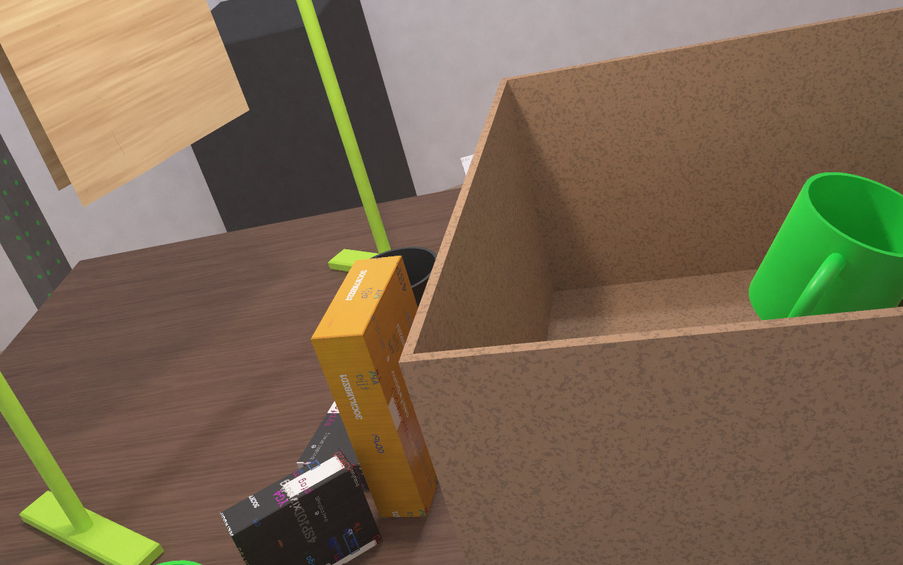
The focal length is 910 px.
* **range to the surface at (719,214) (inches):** 31.7
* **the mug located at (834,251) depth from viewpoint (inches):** 20.1
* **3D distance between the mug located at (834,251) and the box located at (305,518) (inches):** 14.8
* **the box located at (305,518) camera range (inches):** 24.2
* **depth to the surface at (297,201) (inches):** 92.5
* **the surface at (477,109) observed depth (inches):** 128.3
